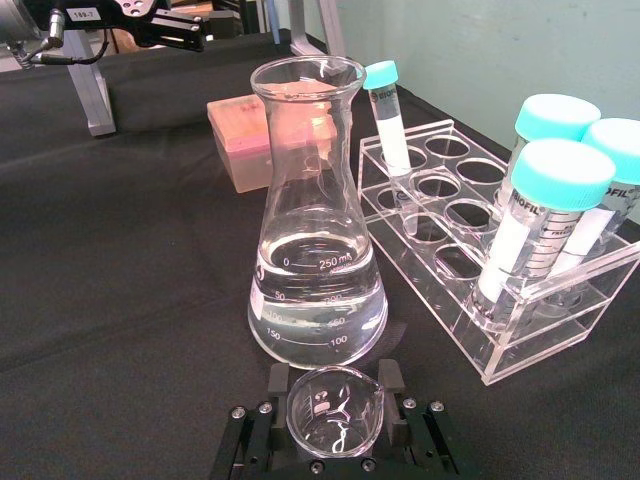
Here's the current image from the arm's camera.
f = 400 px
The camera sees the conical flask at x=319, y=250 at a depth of 7.3in.
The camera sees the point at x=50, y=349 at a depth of 9.4in.
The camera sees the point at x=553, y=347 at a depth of 8.9in.
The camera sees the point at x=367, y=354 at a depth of 9.1in.
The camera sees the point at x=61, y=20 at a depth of 11.0in.
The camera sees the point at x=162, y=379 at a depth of 8.7in.
